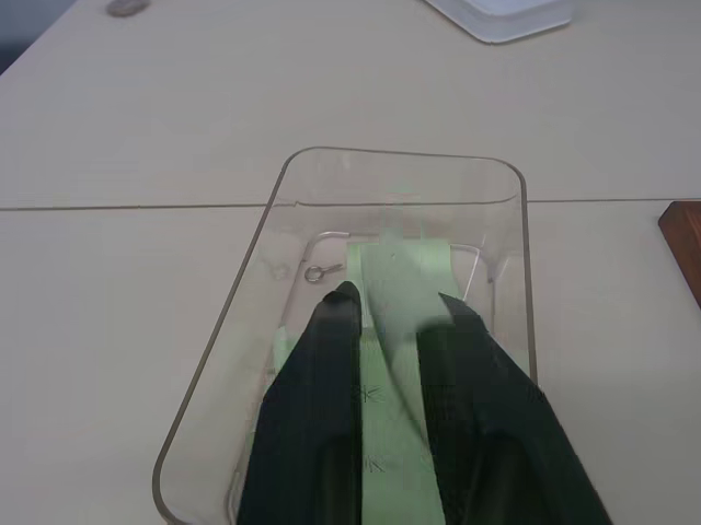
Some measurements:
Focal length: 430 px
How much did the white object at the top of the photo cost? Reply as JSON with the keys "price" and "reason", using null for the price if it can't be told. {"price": null, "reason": "The photo doesn't show what it cost, so I can't tell."}
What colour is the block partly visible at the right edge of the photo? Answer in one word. Brown
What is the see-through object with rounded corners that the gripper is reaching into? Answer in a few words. A clear plastic container
hey which is further back, pixel (474, 278) or pixel (434, 115) pixel (434, 115)
Tell me: pixel (456, 135) or the pale green paper note at (400, 296), which is nearer the camera? pale green paper note at (400, 296)
